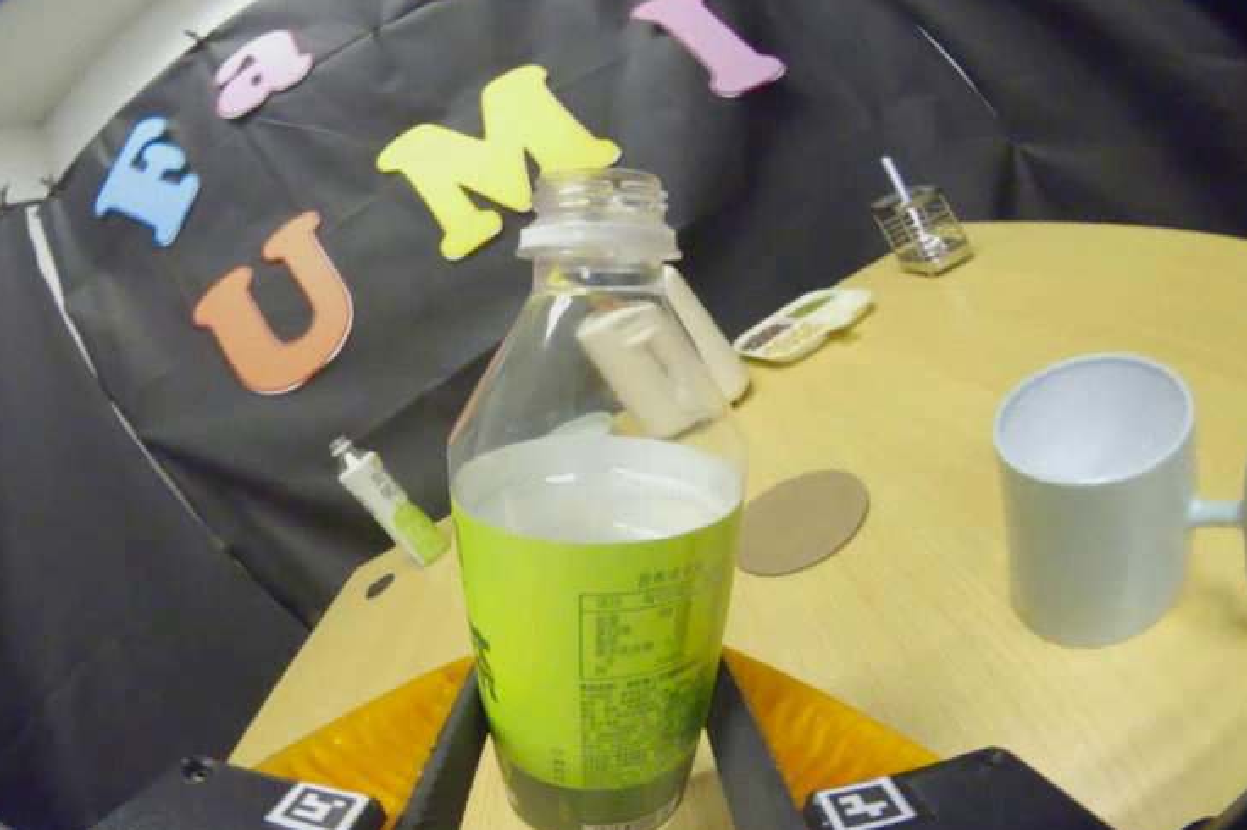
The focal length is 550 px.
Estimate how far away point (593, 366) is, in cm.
10.1
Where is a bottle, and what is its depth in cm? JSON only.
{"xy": [597, 446], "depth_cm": 9.8}
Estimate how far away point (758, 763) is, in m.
0.088
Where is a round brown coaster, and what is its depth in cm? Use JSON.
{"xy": [809, 510], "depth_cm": 32.6}
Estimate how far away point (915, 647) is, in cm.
18.7
